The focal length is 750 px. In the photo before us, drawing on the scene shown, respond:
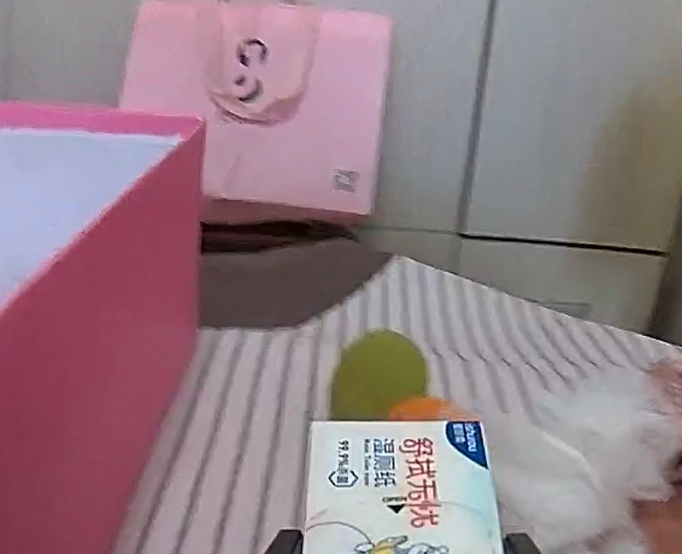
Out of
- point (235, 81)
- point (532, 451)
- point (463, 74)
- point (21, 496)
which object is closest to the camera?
point (21, 496)

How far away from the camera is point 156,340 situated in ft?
0.885

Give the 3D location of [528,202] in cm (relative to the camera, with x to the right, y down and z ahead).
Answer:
(26.8, -11.1, 106.1)

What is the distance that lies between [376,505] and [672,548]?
0.163m

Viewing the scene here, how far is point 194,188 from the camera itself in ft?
1.037

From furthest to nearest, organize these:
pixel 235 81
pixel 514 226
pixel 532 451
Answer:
pixel 514 226 > pixel 235 81 > pixel 532 451

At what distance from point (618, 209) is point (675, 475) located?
86.3cm

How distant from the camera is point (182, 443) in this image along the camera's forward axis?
0.283 meters

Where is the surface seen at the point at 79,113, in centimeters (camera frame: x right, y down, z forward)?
(-11.9, -7.7, 32.5)

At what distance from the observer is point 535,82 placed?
0.995 m

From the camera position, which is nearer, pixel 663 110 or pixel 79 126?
pixel 79 126

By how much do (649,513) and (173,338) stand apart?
203mm

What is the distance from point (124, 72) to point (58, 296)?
85.9cm

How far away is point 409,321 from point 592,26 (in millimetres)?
718

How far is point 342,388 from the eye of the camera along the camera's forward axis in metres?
0.289

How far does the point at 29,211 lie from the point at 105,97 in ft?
2.203

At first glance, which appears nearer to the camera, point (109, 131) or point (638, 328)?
point (109, 131)

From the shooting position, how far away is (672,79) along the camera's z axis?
100.2 centimetres

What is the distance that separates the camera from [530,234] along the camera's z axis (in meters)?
1.079

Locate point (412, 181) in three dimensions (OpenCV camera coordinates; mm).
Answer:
(98, -133, 1034)

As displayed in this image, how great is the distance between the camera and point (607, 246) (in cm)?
109.4

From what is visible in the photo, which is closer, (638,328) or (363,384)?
(363,384)

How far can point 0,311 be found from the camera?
13.2 centimetres
